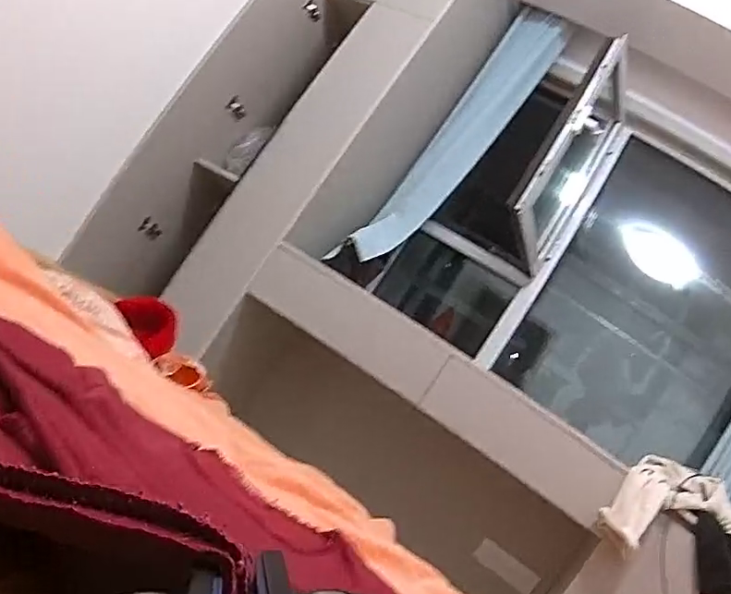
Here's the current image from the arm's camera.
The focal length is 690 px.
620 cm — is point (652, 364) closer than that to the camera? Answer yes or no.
yes
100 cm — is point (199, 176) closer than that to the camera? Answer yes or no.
no
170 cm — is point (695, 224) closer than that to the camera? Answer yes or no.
no
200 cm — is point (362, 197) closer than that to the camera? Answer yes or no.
no
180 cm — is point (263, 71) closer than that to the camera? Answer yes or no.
no
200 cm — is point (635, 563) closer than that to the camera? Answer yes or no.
yes
